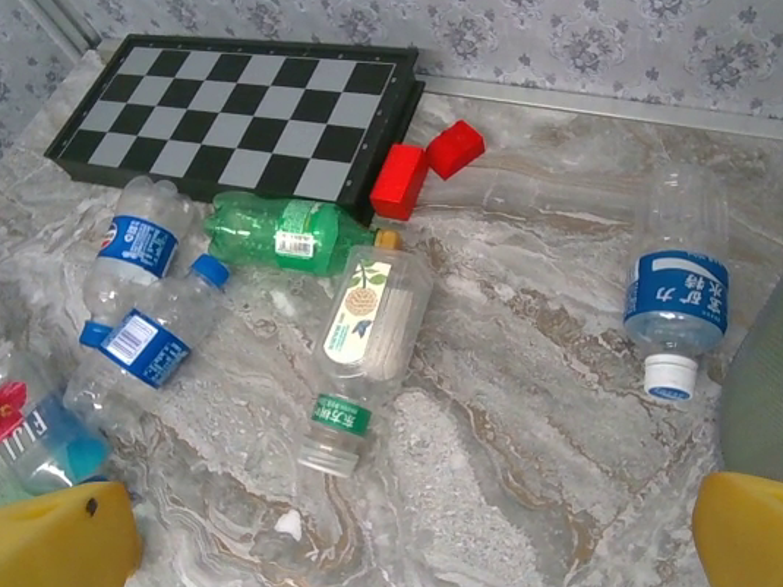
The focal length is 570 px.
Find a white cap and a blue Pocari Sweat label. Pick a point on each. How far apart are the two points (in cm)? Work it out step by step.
White cap: at (671, 375), depth ~ 35.4 cm
Blue Pocari Sweat label: at (673, 280), depth ~ 36.3 cm
Difference across the image ~ 6.0 cm
Depth difference = 36.3 - 35.4 = 0.9 cm
Distance = sqrt(difference across the image**2 + depth difference**2) = sqrt(6.0**2 + 0.9**2) = 6.1 cm
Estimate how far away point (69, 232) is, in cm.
58.4
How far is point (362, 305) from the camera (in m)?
0.402
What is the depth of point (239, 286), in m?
0.508
